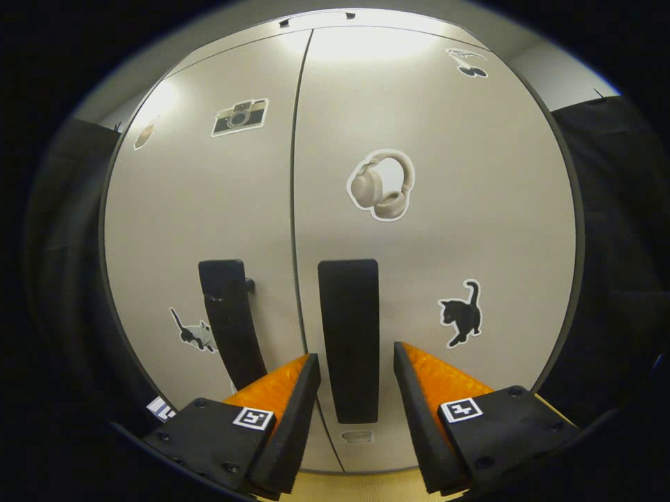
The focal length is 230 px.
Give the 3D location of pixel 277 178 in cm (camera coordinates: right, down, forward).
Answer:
(-4.2, -5.9, 14.9)

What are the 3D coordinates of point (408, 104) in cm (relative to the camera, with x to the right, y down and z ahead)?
(5.5, -13.3, 13.5)

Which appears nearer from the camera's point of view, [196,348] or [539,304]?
[539,304]

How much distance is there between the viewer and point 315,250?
15.0 centimetres

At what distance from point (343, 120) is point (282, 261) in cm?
12.6

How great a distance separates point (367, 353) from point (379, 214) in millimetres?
101

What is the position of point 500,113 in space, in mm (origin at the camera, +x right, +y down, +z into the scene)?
(148, -148, 126)

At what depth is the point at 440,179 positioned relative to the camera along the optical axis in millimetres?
139

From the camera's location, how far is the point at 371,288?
11.6cm

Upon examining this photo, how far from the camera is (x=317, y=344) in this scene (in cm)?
15.3

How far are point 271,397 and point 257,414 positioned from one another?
0.073 ft

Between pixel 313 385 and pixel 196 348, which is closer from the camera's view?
pixel 313 385

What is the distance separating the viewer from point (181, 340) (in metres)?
0.171

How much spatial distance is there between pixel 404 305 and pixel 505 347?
0.120m

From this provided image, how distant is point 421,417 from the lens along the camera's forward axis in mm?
61

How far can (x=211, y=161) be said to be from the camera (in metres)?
0.152

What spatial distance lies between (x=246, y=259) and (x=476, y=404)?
167 mm

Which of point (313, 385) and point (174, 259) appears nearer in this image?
point (313, 385)

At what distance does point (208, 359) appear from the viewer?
0.168 metres

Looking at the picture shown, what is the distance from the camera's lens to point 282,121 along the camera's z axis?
5.69 inches

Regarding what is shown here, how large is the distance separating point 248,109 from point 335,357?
0.737 feet
